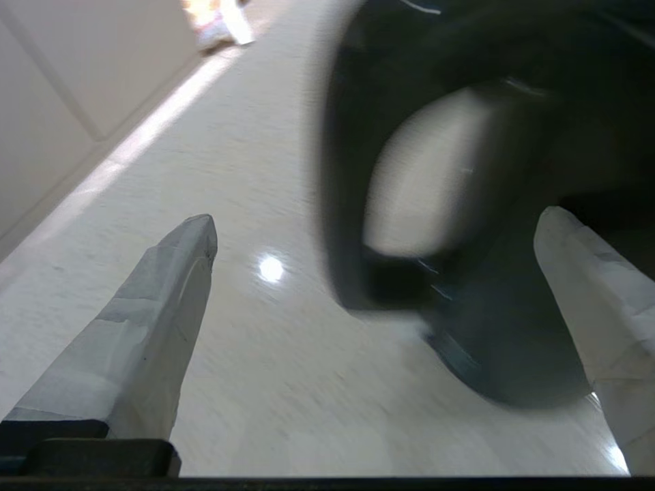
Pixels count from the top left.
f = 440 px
distance camera to the spot at pixel (247, 442) (millimeters):
257
deeper of the spot at pixel (423, 385) and the spot at pixel (268, 240):
spot at pixel (268, 240)
the spot at pixel (277, 326)–the spot at pixel (423, 385) distance (millimeters):
99
viewer distance to the spot at pixel (568, 406) (millimeters):
251
